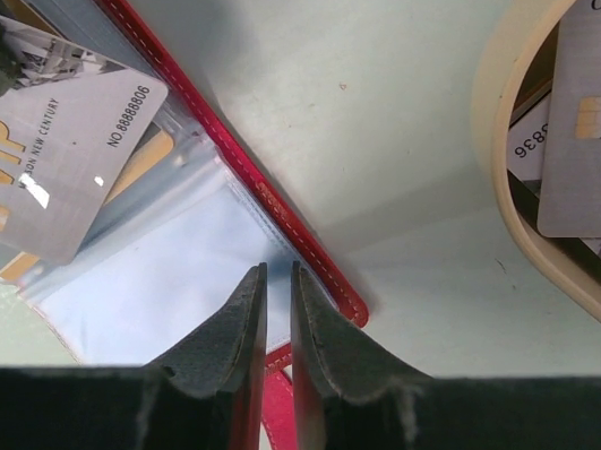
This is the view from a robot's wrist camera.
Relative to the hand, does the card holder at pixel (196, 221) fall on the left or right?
left
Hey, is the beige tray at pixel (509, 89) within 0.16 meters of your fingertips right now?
yes
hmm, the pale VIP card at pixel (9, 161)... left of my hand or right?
left
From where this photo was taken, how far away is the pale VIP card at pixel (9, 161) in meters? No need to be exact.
0.13 meters
